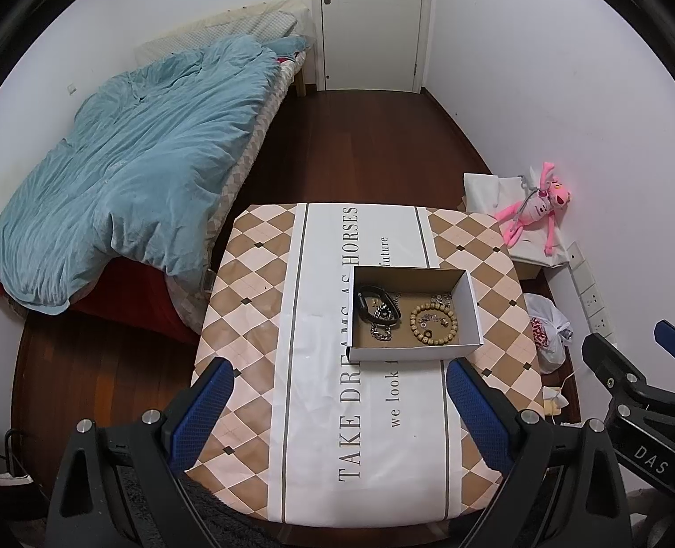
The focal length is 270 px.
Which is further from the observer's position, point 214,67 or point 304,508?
point 214,67

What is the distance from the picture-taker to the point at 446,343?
0.393m

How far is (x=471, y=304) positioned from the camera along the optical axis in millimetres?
356

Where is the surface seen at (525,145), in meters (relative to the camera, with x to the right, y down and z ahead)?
(0.818, -0.570, 0.883)

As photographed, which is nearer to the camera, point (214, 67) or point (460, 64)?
point (214, 67)

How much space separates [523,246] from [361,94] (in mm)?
1940

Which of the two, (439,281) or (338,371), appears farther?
(439,281)

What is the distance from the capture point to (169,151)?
0.454 m

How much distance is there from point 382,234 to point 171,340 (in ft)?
2.773

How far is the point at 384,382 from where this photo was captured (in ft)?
1.200

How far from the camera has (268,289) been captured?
0.451 metres

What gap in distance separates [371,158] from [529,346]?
1.295m

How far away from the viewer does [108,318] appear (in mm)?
634

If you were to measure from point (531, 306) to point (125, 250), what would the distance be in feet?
3.756

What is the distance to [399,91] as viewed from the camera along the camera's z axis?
207.0 centimetres

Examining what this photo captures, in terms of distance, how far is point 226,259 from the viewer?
19.25 inches

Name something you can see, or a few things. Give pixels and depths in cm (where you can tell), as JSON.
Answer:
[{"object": "blue duvet", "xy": [128, 171], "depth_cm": 40.2}, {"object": "white cardboard box", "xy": [470, 309], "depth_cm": 36.2}, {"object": "wooden bead bracelet", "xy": [433, 324]}, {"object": "table", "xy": [257, 300], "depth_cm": 44.0}, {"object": "black cord bracelet", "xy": [379, 306]}, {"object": "silver chain", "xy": [383, 332]}]

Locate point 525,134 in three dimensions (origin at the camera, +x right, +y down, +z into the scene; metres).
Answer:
(0.816, -0.615, 0.862)
